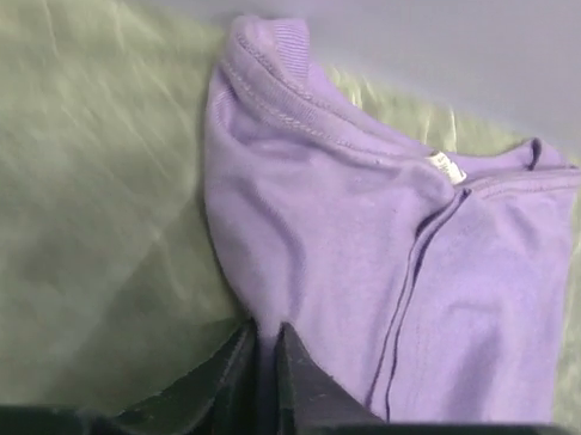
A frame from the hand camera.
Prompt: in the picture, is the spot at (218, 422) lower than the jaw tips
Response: yes

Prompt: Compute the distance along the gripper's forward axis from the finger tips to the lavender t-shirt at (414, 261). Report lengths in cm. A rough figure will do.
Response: 5 cm

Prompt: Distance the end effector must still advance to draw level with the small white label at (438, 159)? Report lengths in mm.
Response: 90 mm

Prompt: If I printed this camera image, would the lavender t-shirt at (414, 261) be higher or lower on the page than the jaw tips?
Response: higher

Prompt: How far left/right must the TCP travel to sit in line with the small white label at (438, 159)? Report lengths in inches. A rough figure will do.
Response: 3 in to the right

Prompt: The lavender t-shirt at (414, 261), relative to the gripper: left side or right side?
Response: right

